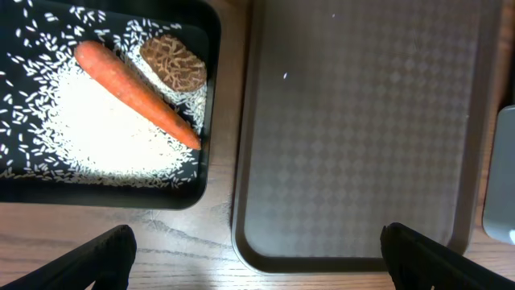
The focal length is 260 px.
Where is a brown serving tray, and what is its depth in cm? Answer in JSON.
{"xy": [368, 92], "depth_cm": 30.1}
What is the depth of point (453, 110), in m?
0.323
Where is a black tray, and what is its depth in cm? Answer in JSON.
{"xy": [190, 13], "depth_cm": 24.8}
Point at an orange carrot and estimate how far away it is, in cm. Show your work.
Pixel: (100, 64)
Edge pixels: (129, 107), (148, 87)
Size in the image = √((148 - 129)² + (107 - 87)²) = 28 px
Actual size ≈ 2.4 cm
Depth = focal length · actual size / size in the image = 260 · 2.4 / 28 = 22.3 cm
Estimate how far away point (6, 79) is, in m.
0.234
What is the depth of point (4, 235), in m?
0.246
